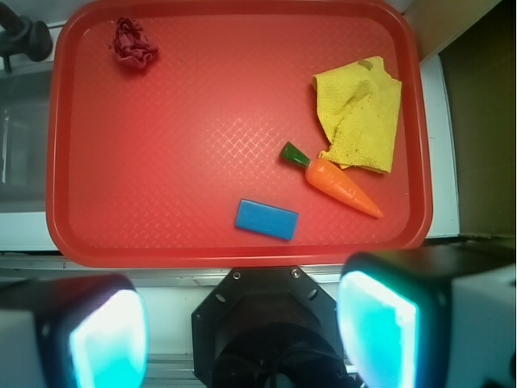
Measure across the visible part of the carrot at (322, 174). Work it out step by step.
Physical size ≈ 12.3 cm
Edge pixels: (281, 149), (381, 210)
Size in pixels = √((381 - 281)² + (210 - 149)²) = 117 px
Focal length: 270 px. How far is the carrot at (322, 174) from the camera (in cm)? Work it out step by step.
Distance from the camera = focal length · physical size / size in pixels = 270 · 12.3 / 117 = 28.4 cm
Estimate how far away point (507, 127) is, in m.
0.227
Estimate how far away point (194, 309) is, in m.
0.277
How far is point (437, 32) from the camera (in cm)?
25.3
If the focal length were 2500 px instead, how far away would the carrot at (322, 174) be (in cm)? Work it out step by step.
Distance from the camera = focal length · physical size / size in pixels = 2500 · 12.3 / 117 = 262.8 cm
